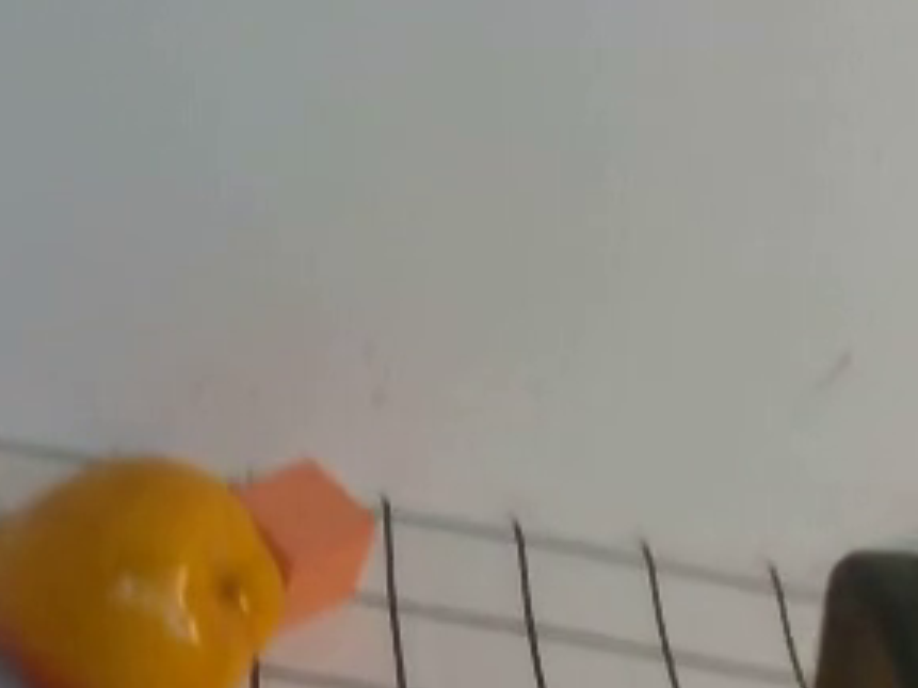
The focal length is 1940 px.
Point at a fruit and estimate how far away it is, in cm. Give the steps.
Position in the image: (132, 590)
Edges: (16, 668), (255, 525)
Span in pixels = √((255 − 16)² + (668 − 525)²) = 279 px
True span ≈ 7.7 cm
Depth = focal length × true span / span in pixels = 1940 × 7.7 / 279 = 53.5 cm
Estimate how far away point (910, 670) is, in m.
0.098
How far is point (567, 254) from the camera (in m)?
0.621
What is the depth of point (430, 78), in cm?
57.8
